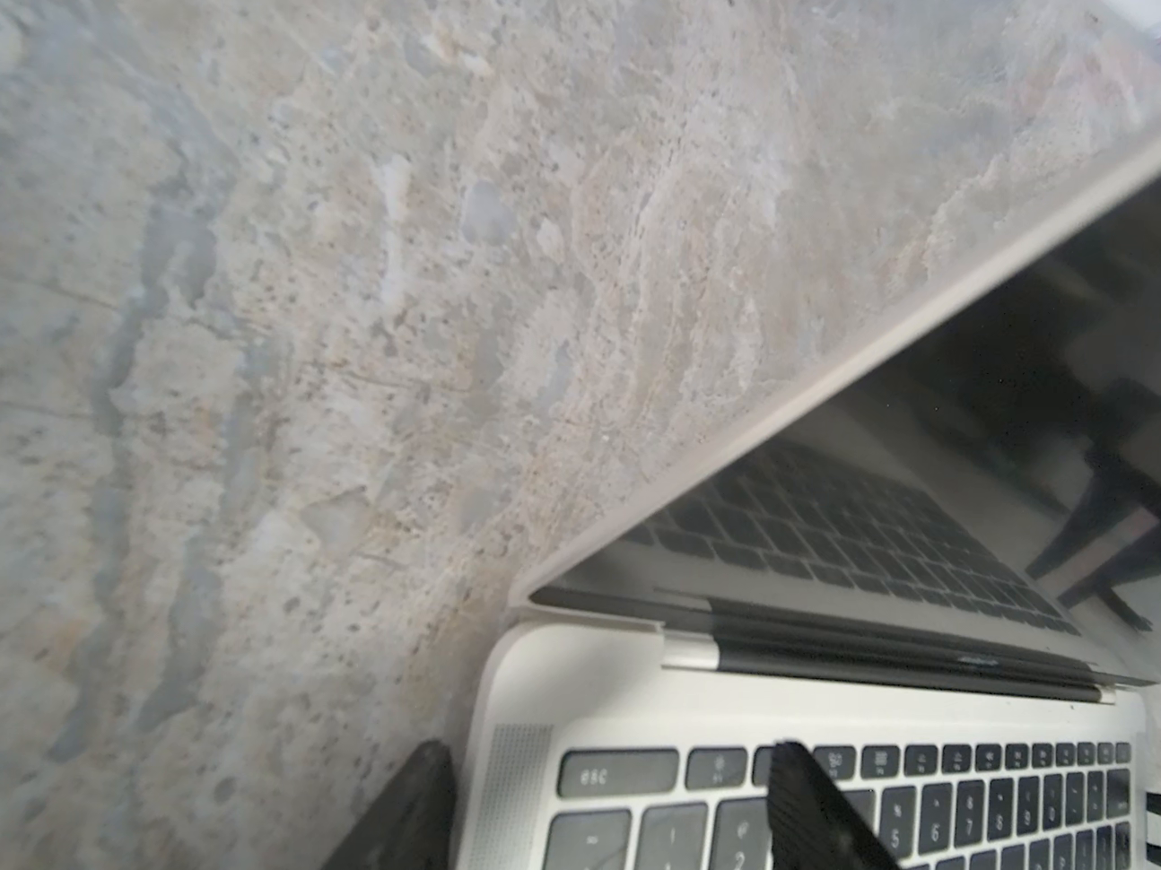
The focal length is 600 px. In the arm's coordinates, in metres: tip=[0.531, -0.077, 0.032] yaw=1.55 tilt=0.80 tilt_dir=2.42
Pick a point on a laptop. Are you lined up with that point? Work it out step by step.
Laptop: at (1091, 491)
Spot straight below the gripper: (589, 746)
Offset right in the image: about 0.039 m
Offset up in the image: about 0.041 m
Image right, in the arm's axes = (cos(yaw), sin(yaw)) = (cos(1.55), sin(1.55)) = (0.021, 1.000)
Image up, in the arm's axes = (-sin(yaw), cos(yaw)) = (-1.000, 0.021)
Move = offset right * image right + offset up * image up = 0.039 * (0.021, 1.000) + 0.041 * (-1.000, 0.021) = (-0.040, 0.040) m
New position = tip + move = (0.531, -0.077) + (-0.040, 0.040) = (0.491, -0.037) m
Length of the move = sqrt((-0.040)^2 + 0.040^2) = 0.057 m
Lined up (within 0.02 m)? 0.057 >= 0.02, so no
